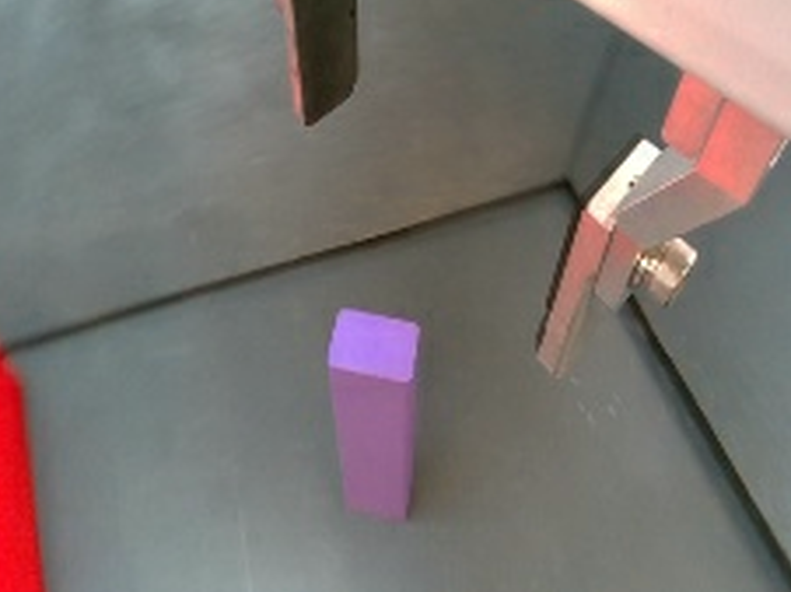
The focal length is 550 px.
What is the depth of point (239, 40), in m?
0.327
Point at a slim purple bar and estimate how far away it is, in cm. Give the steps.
Position in the image: (376, 415)
Edge pixels: (334, 413), (414, 416)
Size in the image = sqrt((414 - 334)**2 + (416 - 413)**2) = 80 px
True size ~ 3.3 cm
Distance from the camera = focal length * true size / size in the image = 550 * 3.3 / 80 = 22.7 cm
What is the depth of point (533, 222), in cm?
38.0
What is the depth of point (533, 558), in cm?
27.2
